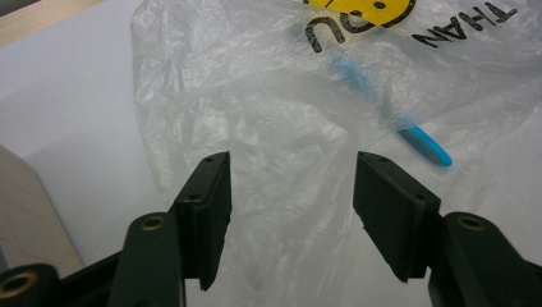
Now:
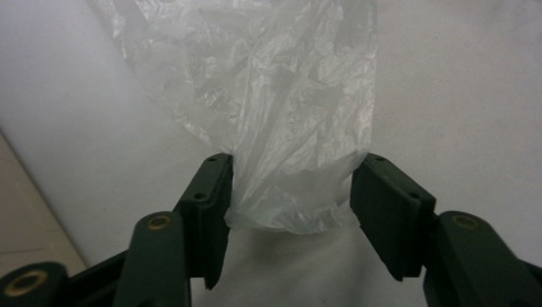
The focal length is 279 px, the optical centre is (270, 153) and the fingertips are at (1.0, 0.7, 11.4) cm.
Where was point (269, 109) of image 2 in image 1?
[306, 279]
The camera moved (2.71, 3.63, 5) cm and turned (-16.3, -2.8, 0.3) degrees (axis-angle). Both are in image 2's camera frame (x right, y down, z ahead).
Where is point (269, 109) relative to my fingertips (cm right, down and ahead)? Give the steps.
Same point in image 1: (306, 279)
Lens distortion: small
With the camera's turn undone = (306, 279) rotated by (16.3, 2.8, -0.3) degrees = (317, 193)
Disparity in y = 193 - 109 = 84 px
Pixels from centre = 193 - 153 = 40 px
Depth = (focal length · move down - pixels from centre · move ahead) / disparity = (279 · 3.63 - 40 · 5) / 84 = (1012.77 - 200) / 84 = 812.77 / 84 = 9.7 cm
Right of the camera = (x - centre x) · depth / focal length = (269 - 270) · 9.7 / 279 = 0.0 cm
Down from the camera = (y - centre y) · depth / focal length = (109 - 153) · 9.7 / 279 = -1.5 cm
From the fingertips = (right, down, depth) - fingertips = (0.0, -1.5, 9.7) - (1.0, 0.7, 11.4) = (-1.0, -2.2, -1.7) cm
If I closed now, would that point be between the fingertips? no
